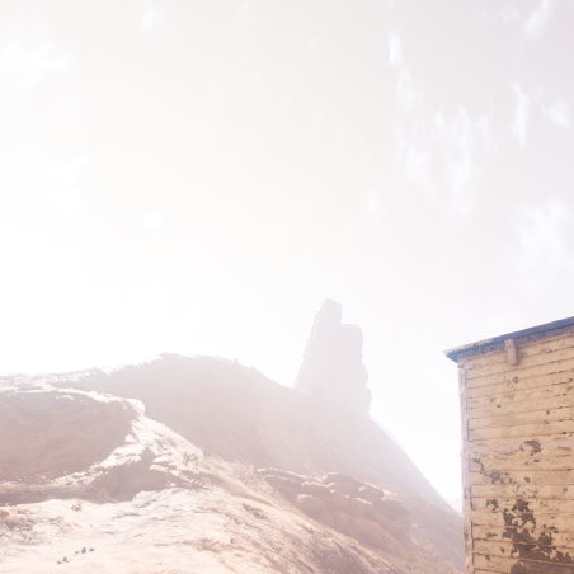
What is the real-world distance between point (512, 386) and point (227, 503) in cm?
1752

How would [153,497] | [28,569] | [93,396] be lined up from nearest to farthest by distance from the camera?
[28,569], [153,497], [93,396]

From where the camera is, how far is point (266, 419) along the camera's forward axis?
5091 centimetres

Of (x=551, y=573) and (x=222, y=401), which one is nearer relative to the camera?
(x=551, y=573)

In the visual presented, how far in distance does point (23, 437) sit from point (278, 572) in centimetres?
2018

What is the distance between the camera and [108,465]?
2384 cm

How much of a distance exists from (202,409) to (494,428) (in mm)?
37273

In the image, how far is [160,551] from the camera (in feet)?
49.5

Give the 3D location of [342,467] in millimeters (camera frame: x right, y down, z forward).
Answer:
(8382, 26570, 59468)

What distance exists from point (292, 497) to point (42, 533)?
17.9m

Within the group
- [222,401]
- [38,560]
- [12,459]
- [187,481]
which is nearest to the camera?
[38,560]

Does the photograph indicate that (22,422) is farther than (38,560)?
Yes

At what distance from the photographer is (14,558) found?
1493 centimetres

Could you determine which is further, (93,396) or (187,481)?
(93,396)

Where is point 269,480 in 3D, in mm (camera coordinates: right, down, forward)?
(-1163, 15159, 32117)

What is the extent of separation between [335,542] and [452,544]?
32.6 m

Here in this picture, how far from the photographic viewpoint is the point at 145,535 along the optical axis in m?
16.8

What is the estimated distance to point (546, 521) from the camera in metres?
6.16

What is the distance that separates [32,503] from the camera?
19.9 m

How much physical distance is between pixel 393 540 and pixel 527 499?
29059 mm

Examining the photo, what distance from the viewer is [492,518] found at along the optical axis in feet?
22.4

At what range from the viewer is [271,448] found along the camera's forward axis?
4514 centimetres

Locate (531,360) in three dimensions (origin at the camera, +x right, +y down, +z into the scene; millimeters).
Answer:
(4746, 1425, 7562)
